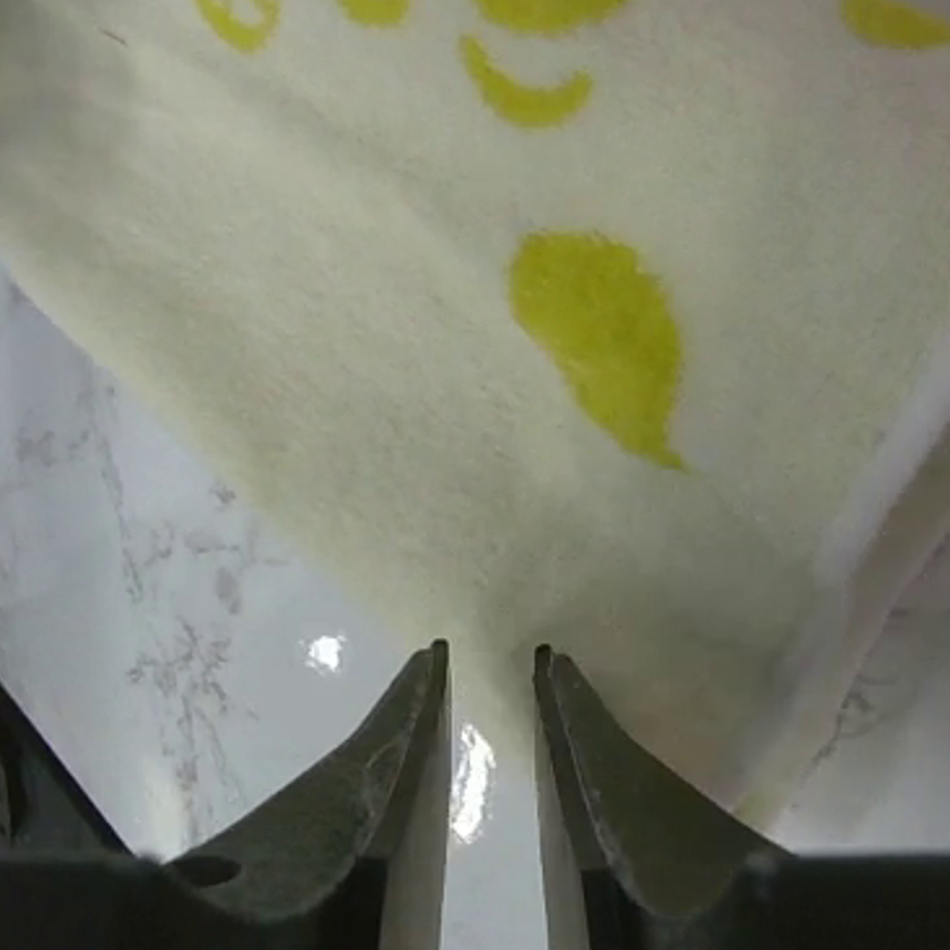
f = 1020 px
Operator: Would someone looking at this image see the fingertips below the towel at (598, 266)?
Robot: Yes.
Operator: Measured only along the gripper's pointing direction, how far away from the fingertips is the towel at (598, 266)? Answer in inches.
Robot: Close to 1.4 in.
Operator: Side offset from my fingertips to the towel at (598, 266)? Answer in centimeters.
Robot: 1.5 cm right, roughly.
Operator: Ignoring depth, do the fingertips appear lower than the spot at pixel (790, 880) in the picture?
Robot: No.
